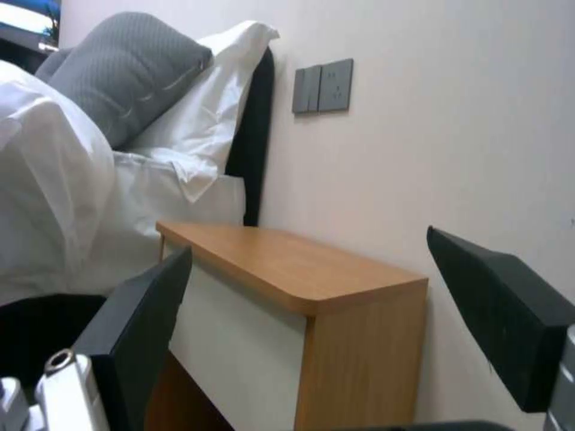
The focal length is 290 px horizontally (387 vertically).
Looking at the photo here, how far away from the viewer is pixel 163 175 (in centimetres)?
65.7

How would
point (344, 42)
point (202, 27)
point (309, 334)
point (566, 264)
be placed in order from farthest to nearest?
point (202, 27) → point (344, 42) → point (566, 264) → point (309, 334)

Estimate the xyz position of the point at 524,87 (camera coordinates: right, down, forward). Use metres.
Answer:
(0.385, -0.160, 0.466)

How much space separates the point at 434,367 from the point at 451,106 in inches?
14.75

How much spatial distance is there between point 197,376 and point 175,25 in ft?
4.14

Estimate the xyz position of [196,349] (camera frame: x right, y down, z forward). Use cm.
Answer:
(-14.8, 15.9, 46.5)

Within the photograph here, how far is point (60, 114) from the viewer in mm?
392

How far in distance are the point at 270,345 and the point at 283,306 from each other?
6.0 cm

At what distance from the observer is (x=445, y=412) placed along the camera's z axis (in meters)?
0.54

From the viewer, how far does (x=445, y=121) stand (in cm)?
54.8

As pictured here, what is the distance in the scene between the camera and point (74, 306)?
1.795 ft

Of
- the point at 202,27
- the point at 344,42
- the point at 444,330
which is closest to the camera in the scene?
the point at 444,330

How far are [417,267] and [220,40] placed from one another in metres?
0.68

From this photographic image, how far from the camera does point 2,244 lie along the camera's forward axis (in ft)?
1.40

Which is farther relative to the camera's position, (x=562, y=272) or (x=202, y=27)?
(x=202, y=27)

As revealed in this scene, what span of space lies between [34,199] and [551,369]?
540 mm

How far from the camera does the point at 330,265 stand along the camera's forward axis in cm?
48.9

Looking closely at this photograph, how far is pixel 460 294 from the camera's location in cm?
10.6

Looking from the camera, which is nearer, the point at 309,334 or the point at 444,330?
the point at 309,334

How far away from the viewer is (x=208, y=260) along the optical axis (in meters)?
0.41

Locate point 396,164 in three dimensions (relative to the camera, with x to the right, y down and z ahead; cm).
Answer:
(22.9, -8.5, 61.3)

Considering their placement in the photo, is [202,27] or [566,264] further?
[202,27]

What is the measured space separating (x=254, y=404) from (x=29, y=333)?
0.45m
